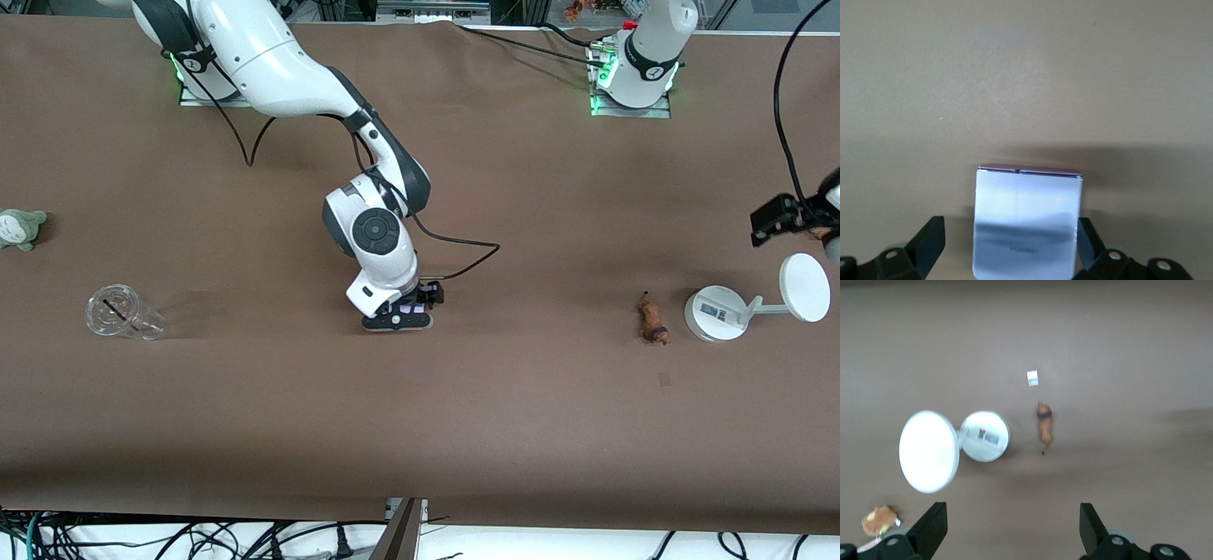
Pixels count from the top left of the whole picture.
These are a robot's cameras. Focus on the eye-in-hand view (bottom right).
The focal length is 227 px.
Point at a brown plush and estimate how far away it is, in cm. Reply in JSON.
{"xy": [879, 520], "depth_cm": 56.7}
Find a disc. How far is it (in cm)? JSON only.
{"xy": [928, 450], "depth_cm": 32.5}
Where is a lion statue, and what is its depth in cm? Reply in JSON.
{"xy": [1044, 427], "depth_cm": 50.9}
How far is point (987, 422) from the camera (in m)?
0.531
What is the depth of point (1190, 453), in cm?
54.4
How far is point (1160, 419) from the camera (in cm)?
54.1
